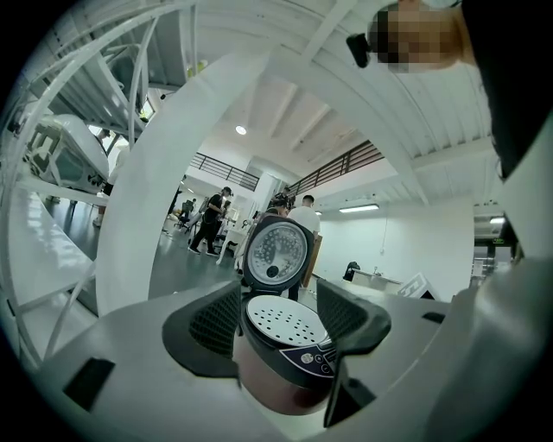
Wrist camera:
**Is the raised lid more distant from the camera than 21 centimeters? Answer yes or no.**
yes

